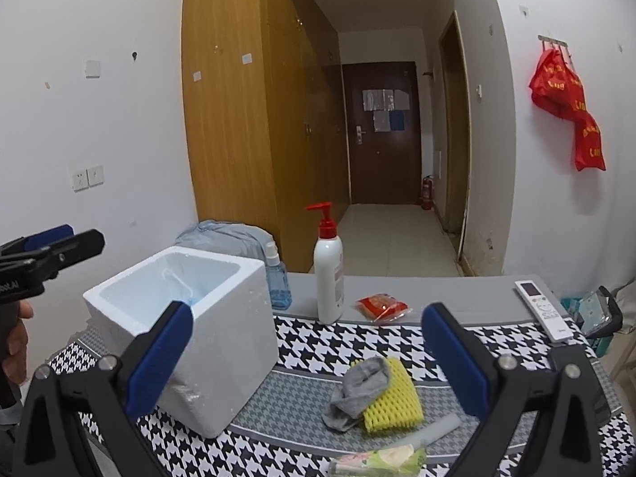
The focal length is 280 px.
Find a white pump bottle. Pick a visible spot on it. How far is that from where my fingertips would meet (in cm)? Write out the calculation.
Where the fingertips would meet: at (308, 300), depth ≈ 12.9 cm
White pump bottle: at (329, 273), depth ≈ 41.1 cm
Forward = object depth − fingertip depth = 41.1 − 12.9 = 28.2 cm
Right of the fingertips ≈ 3.3 cm
Down from the fingertips ≈ 3.8 cm
Distance = √(forward² + right² + down²) = √(28.2² + 3.3² + 3.8²) = 28.6 cm
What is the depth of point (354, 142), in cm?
374.0
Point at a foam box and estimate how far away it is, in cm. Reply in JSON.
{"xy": [199, 323], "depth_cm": 22.4}
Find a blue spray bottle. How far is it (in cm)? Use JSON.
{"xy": [278, 278], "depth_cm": 48.4}
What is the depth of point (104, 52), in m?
0.88
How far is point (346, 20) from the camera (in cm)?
282.6
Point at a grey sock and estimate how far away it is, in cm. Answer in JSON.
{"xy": [358, 390], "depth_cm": 26.2}
